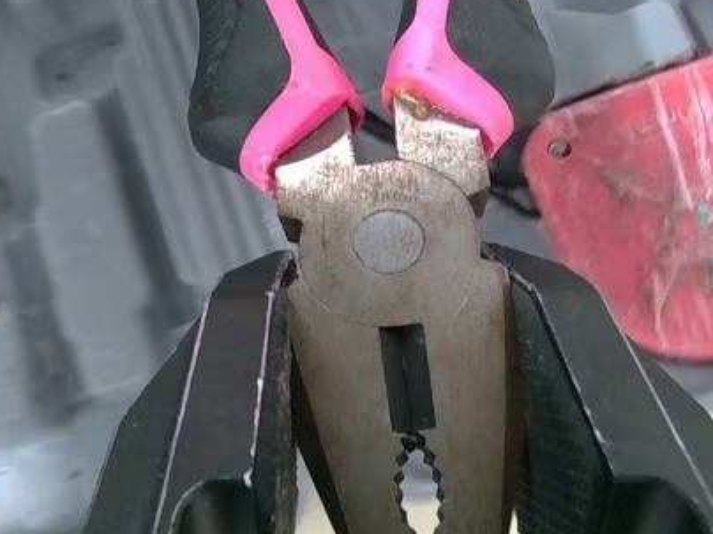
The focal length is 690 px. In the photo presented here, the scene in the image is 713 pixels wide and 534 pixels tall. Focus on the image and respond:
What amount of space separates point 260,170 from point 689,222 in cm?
9.5

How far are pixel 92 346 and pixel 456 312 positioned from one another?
0.318 feet

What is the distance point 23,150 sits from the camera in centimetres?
15.1

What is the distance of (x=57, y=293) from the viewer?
0.483 feet

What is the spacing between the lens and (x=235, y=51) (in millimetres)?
87

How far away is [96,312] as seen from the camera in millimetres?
146

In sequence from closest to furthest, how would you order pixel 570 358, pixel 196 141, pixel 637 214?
1. pixel 570 358
2. pixel 196 141
3. pixel 637 214

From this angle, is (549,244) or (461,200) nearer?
(461,200)

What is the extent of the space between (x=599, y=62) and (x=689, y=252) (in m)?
0.043

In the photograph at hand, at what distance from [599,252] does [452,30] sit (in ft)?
0.226

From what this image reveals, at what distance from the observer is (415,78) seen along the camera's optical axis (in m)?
0.085

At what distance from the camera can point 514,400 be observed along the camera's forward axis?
7.7 cm

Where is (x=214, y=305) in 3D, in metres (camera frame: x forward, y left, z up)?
(0.077, 0.016, -0.004)

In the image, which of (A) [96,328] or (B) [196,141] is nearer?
(B) [196,141]

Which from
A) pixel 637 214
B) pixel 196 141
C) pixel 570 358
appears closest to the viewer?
pixel 570 358

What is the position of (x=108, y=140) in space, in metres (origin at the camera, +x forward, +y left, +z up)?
(0.147, 0.054, 0.028)

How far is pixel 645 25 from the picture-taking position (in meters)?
0.144

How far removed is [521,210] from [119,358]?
9.1cm

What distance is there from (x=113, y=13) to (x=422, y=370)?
0.116 m

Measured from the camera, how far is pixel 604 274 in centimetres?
14.0

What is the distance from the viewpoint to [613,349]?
0.221 ft

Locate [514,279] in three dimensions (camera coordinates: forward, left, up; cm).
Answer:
(8.0, -1.8, -0.1)

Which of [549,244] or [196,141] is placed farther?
[549,244]
